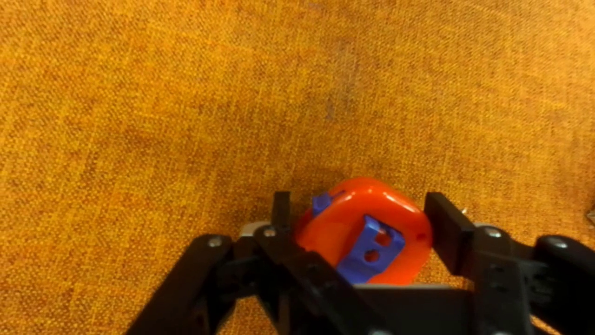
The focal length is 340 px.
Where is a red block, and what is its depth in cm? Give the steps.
Location: (343, 232)
Endpoints: (314, 197), (421, 268)
Size in the image = √((421 − 314)² + (268 − 197)²) = 128 px
Actual size ≈ 5.6 cm
Distance from the camera = focal length × actual size / size in the image = 340 × 5.6 / 128 = 14.9 cm
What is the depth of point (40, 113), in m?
0.153
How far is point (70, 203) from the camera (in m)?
0.150
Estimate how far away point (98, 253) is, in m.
0.150
